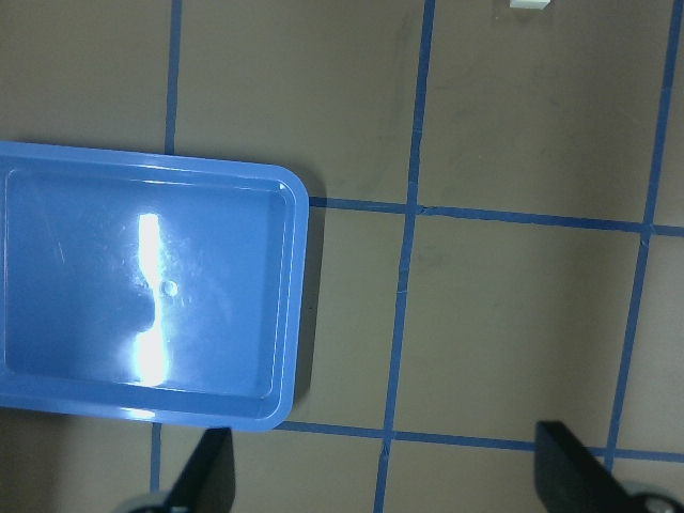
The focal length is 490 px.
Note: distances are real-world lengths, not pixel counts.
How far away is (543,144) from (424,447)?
33.6 centimetres

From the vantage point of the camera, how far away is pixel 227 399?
0.52 meters

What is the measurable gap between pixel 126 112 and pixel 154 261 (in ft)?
0.49

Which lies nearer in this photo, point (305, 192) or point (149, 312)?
point (305, 192)

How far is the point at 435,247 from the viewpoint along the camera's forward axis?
0.50 m

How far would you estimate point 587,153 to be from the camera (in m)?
0.49

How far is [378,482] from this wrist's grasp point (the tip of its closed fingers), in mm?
418

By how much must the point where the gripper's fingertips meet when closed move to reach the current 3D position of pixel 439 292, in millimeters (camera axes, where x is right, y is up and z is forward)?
(83, 20, 348)

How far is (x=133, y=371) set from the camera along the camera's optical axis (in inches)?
20.45

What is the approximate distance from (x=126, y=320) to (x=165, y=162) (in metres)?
0.17

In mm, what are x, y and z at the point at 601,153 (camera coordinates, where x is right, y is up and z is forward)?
(250, 99, 488)

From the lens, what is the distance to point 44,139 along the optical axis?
1.621ft

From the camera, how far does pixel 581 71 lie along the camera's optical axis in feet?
1.57

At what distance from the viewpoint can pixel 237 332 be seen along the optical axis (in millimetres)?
513

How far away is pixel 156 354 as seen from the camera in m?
0.52

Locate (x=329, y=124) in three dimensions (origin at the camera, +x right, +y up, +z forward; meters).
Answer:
(-0.019, 0.127, 0.489)

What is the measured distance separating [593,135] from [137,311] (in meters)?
0.49

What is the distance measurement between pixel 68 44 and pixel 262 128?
0.21 metres

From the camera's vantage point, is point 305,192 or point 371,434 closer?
point 305,192

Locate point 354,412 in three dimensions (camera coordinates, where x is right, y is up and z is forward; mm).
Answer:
(6, -168, 523)

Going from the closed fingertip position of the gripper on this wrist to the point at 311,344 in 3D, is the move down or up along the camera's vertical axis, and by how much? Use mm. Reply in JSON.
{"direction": "down", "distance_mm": 35}

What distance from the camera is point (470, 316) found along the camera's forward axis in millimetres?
510

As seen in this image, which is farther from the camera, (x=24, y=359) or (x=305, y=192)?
(x=24, y=359)

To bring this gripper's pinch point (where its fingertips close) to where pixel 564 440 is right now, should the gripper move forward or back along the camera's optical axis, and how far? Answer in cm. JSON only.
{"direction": "back", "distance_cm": 2.9}

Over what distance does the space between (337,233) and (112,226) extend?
22.8cm
